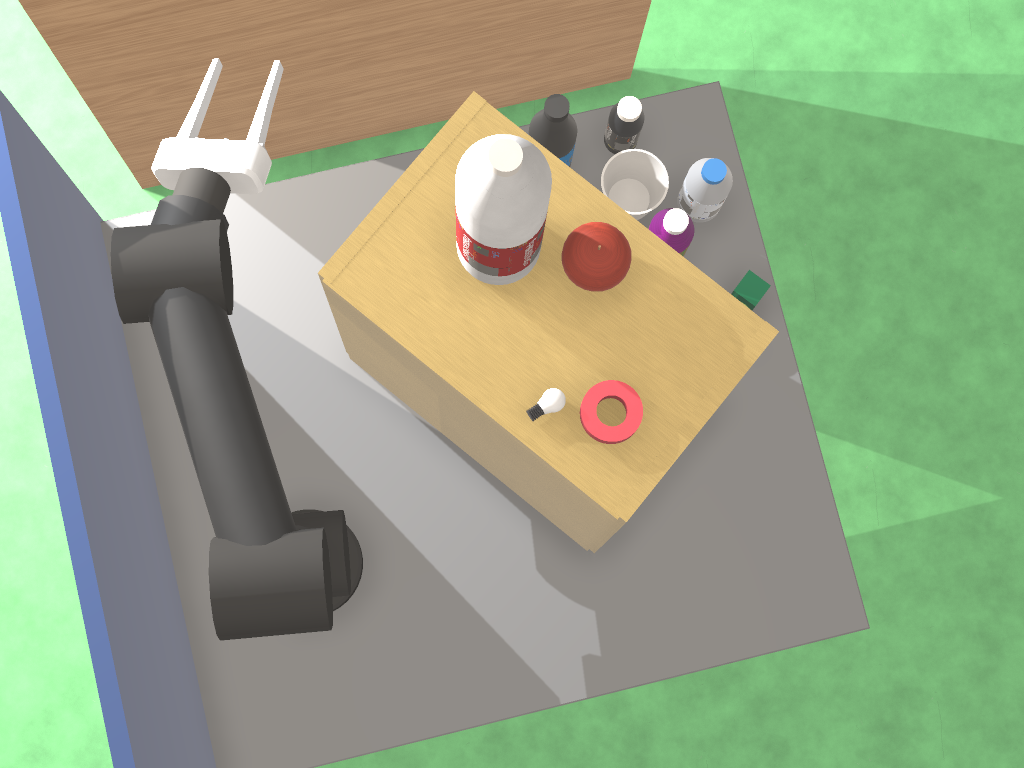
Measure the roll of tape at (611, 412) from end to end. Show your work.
Physical size ~ 6.4 cm
Opposite edges: (611, 380), (611, 443)
Size in pixels = 443 - 380 = 63 px
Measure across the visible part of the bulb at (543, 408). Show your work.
Physical size ~ 4.2 cm
Opposite edges: (532, 420), (561, 391)
Size in pixels = sqrt((561 - 532)**2 + (420 - 391)**2) = 41 px
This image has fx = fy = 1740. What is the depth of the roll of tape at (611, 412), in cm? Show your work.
Depth = focal length * physical size / size in pixels = 1740 * 6.4 / 63 = 176.8 cm
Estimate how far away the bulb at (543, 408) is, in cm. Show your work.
Depth = focal length * physical size / size in pixels = 1740 * 4.2 / 41 = 178.2 cm
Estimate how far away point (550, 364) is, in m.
1.787
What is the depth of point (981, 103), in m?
3.040
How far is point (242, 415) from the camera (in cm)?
172.8
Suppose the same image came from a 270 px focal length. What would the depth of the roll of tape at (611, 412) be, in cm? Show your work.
Depth = focal length * physical size / size in pixels = 270 * 6.4 / 63 = 27.4 cm
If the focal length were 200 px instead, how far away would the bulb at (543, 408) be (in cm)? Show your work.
Depth = focal length * physical size / size in pixels = 200 * 4.2 / 41 = 20.5 cm
